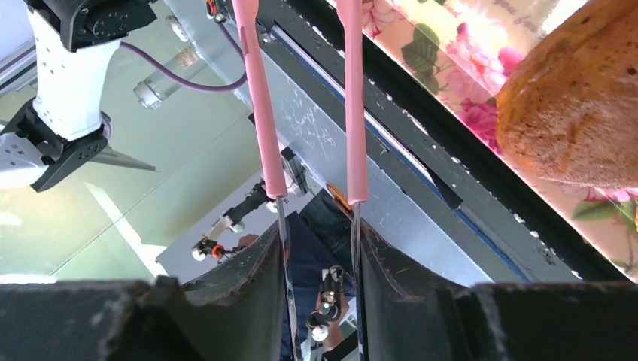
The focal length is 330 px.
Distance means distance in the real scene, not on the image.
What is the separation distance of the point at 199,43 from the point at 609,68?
31.50 inches

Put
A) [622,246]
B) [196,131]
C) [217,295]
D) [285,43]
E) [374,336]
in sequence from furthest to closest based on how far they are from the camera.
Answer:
[196,131] → [285,43] → [622,246] → [374,336] → [217,295]

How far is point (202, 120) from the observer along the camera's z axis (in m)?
1.561

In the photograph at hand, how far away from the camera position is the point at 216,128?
1.613 metres

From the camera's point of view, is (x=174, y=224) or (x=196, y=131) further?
(x=174, y=224)

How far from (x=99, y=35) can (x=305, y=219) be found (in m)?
0.813

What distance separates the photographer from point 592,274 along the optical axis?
193mm

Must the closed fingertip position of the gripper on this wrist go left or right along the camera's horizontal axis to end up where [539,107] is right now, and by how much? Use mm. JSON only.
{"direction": "right", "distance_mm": 71}

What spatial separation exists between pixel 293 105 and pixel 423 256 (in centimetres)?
28.5

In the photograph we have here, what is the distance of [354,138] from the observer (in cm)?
11.9

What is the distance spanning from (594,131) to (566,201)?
6.5cm

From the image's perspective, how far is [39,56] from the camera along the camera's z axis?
1.136 feet

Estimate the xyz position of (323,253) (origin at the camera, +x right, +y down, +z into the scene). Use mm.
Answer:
(7, 226, 1015)

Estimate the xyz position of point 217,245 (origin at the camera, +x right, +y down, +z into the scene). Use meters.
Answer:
(-0.289, 0.179, 0.894)

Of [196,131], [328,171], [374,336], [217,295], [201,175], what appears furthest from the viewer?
[201,175]

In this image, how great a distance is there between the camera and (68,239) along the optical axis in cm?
150.2

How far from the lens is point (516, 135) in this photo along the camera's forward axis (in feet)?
0.376

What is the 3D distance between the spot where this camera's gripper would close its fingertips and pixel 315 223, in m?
0.906

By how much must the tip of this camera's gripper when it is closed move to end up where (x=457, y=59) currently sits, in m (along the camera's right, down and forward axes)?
(0.064, -0.074, 0.001)

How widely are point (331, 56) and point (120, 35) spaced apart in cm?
23.6

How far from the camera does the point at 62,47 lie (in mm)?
312

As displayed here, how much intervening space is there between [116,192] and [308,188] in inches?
39.81

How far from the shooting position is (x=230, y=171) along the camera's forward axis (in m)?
1.752

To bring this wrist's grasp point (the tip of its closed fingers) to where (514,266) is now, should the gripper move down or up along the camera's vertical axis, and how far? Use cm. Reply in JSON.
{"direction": "down", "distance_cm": 5.0}

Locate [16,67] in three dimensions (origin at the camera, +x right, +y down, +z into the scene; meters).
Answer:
(-0.558, -0.208, 0.588)

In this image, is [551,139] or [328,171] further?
[328,171]
